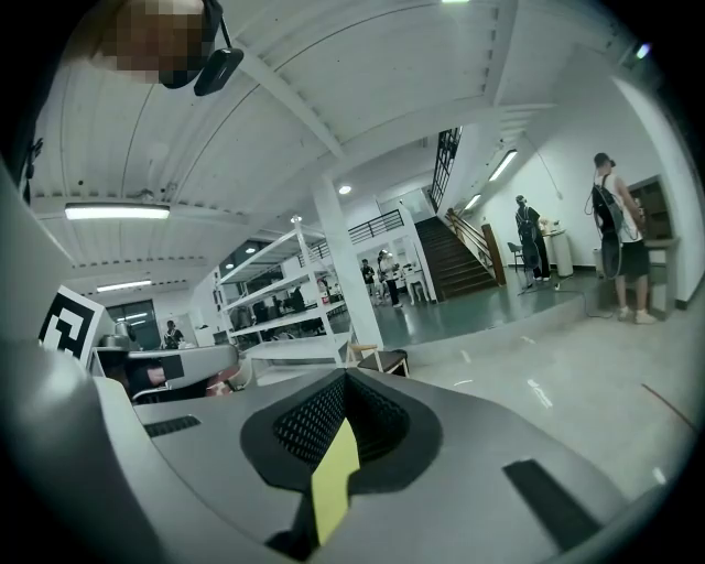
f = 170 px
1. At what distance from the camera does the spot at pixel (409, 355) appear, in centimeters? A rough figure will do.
approximately 177 centimeters
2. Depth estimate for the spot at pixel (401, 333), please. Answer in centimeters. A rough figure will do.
approximately 222 centimeters
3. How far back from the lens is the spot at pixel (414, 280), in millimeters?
approximately 3649 millimeters
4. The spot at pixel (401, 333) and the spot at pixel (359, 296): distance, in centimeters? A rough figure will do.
approximately 88 centimeters
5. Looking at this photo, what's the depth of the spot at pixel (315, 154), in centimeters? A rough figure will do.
approximately 172 centimeters
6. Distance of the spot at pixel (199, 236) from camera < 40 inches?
no
